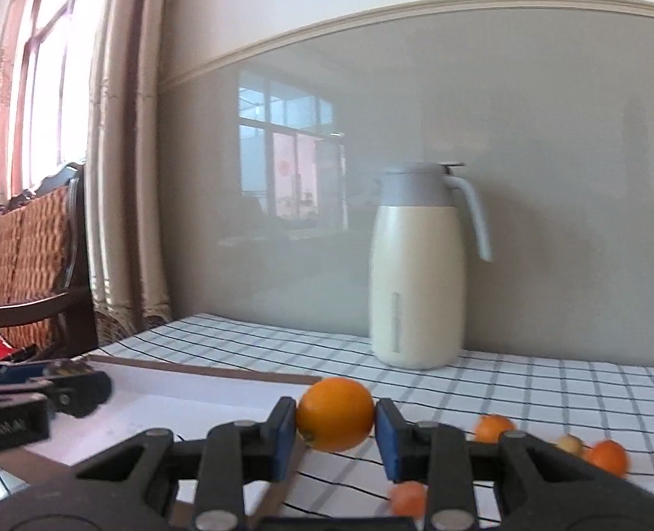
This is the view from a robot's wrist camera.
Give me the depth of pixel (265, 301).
77.7 cm

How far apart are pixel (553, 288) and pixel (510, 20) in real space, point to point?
42.3 cm

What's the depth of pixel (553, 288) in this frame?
52.0 cm

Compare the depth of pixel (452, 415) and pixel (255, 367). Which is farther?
pixel (255, 367)

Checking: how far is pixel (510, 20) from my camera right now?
49.4 cm

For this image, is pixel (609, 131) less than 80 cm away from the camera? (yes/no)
yes

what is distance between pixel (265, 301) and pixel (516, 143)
53.3 cm

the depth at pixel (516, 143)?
52.4 cm

